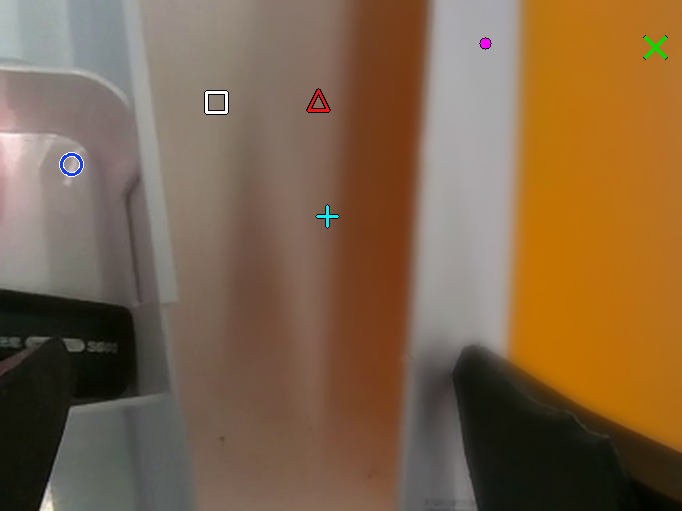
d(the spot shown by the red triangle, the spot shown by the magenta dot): 8.4 cm
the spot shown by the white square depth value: 22.9 cm
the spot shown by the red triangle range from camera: 24.9 cm
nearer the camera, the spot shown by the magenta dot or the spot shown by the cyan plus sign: the spot shown by the magenta dot
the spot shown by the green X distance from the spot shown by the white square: 23.2 cm
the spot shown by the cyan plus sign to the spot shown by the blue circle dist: 8.5 cm
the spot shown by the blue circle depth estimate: 19.3 cm
